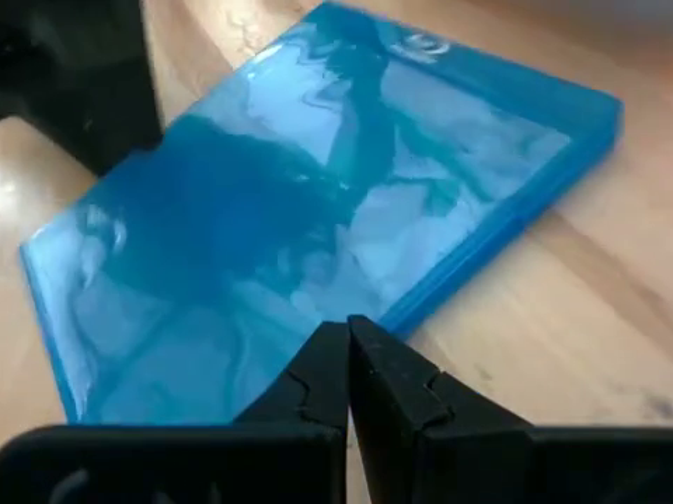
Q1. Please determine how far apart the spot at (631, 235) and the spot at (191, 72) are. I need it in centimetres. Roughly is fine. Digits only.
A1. 20

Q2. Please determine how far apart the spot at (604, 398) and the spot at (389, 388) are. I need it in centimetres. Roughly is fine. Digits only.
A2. 6

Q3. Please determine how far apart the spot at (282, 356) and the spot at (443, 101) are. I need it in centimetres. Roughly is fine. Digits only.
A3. 10

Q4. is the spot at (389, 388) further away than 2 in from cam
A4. yes

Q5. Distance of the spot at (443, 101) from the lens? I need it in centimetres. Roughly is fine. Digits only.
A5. 16

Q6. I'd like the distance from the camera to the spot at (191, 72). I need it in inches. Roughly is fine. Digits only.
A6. 9

